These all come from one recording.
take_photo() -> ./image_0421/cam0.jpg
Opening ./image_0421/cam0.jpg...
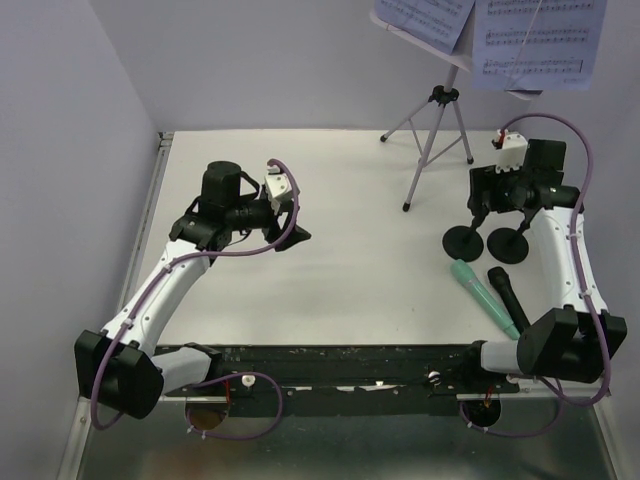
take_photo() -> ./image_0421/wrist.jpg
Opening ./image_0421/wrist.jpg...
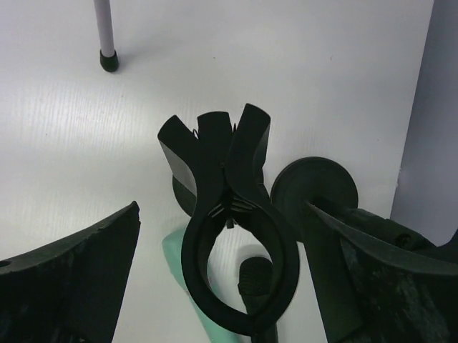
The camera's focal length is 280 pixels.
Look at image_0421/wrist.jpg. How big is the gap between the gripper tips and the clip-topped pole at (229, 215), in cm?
Around 1.6 cm.
